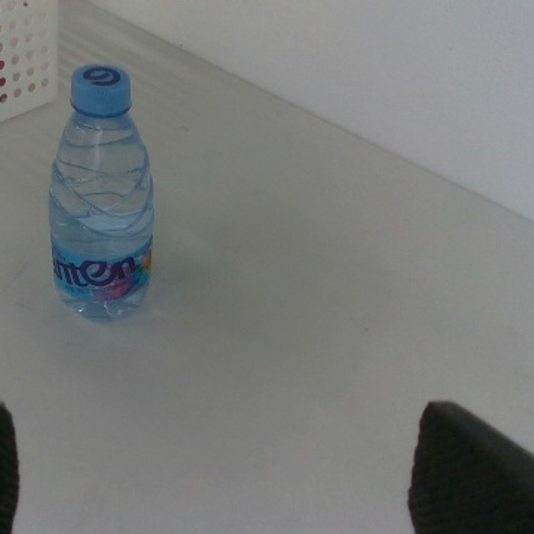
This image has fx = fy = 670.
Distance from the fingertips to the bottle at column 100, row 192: 27.1 centimetres.
